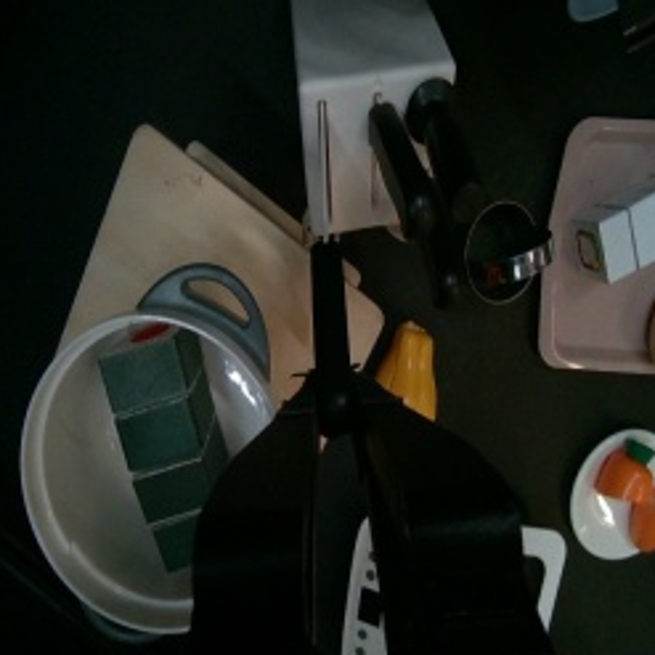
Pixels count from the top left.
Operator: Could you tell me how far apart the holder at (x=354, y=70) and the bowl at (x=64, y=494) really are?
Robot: 190 millimeters
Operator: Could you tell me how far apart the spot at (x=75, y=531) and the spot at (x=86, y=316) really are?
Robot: 81 millimeters
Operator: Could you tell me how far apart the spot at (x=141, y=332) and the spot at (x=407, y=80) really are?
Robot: 140 millimeters
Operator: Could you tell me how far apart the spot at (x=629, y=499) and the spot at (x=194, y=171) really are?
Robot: 384 millimeters
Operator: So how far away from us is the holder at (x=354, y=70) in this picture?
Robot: 162 millimeters
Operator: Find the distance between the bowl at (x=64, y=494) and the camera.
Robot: 190 millimeters
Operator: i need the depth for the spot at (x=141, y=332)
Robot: 189 millimeters
